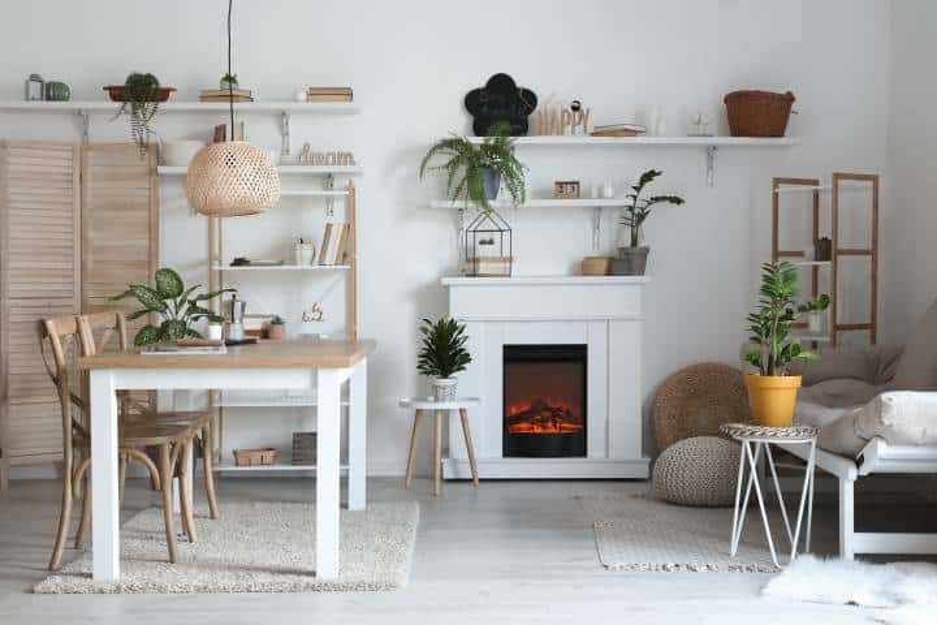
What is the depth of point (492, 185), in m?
5.582
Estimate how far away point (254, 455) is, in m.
5.523
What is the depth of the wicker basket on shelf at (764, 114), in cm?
565.6
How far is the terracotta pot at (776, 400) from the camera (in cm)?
386.3
